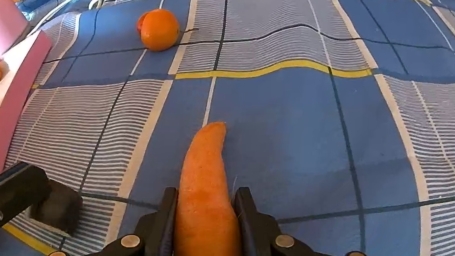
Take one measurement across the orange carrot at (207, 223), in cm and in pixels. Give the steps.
True size: about 2.5 cm
Edges: (174, 226), (238, 222)
Size in pixels = sqrt((238 - 174)^2 + (226 - 222)^2) = 64 px
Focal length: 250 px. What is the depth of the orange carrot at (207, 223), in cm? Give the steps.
Distance = focal length * true size / size in pixels = 250 * 2.5 / 64 = 9.8 cm
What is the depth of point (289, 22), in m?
0.198
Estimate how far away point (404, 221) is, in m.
0.087
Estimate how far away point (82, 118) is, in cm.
18.8
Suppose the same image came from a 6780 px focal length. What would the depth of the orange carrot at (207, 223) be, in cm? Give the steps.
Distance = focal length * true size / size in pixels = 6780 * 2.5 / 64 = 264.8 cm
